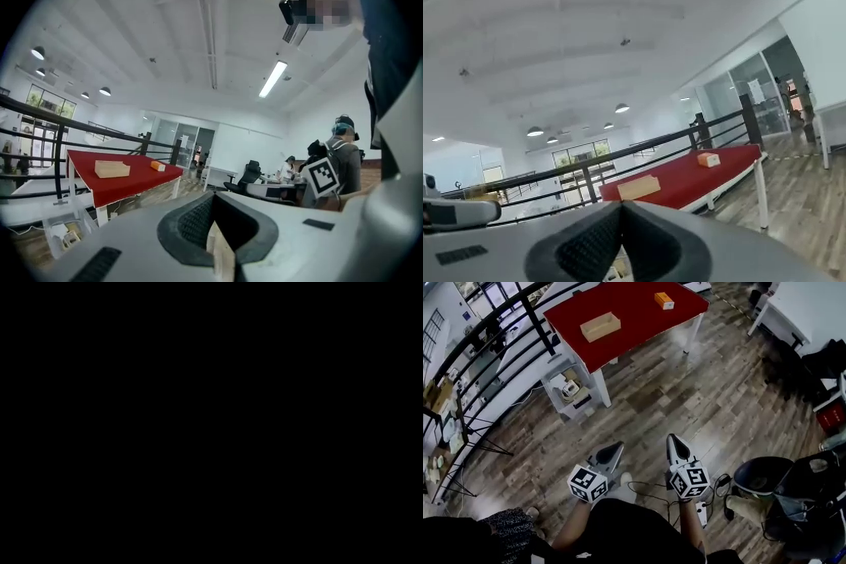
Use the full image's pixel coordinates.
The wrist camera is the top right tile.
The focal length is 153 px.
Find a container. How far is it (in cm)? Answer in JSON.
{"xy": [639, 187], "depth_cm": 84.4}
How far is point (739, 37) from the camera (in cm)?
212.2
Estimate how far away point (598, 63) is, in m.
4.51
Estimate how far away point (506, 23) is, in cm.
217.7
